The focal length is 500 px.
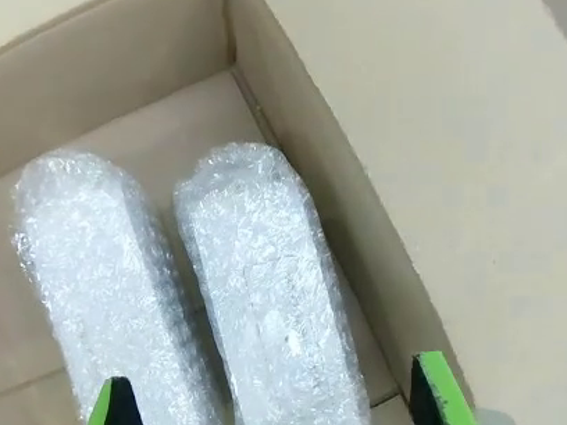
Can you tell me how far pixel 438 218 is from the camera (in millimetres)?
180

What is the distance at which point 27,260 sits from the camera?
0.622 ft

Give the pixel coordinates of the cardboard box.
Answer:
[381, 145]

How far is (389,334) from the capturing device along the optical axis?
24.1 centimetres

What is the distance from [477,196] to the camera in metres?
0.182

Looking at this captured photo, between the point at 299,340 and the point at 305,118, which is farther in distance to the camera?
the point at 305,118

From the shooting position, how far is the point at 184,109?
29.0cm

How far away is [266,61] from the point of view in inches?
9.03

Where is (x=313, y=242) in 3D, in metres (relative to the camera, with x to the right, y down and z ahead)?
(0.012, 0.012, 0.205)

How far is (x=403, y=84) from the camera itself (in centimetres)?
18.8

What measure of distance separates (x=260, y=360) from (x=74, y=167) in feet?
0.362

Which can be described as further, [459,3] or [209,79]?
[209,79]

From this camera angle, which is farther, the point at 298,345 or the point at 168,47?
the point at 168,47

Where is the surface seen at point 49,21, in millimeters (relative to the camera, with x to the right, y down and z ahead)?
(-98, -83, 188)

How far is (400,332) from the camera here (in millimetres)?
222

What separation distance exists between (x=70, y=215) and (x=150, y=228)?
3.7 centimetres

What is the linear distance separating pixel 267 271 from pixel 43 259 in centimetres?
9.3

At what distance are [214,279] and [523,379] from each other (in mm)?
129
